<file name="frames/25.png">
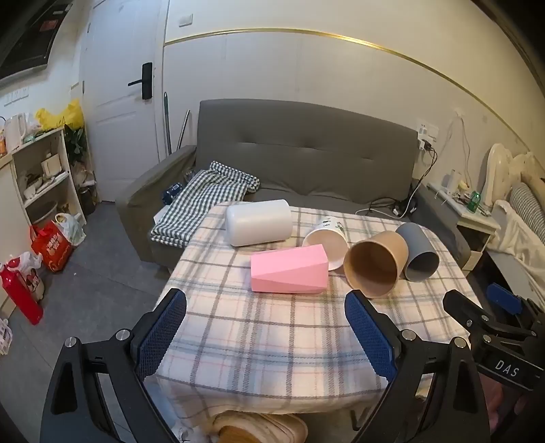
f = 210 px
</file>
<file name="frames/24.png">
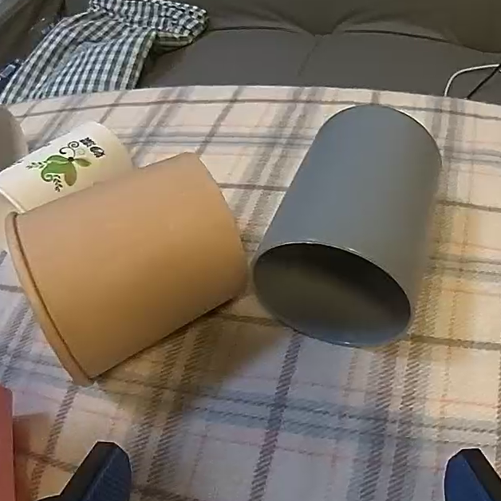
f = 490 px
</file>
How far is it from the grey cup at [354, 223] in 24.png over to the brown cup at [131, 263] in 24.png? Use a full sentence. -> The grey cup at [354, 223] in 24.png and the brown cup at [131, 263] in 24.png sit about 3.4 inches from each other.
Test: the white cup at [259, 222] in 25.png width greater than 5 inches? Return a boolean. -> False
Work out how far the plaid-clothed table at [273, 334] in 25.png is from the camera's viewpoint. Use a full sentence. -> The camera sees the plaid-clothed table at [273, 334] in 25.png at a depth of 9.0 inches.
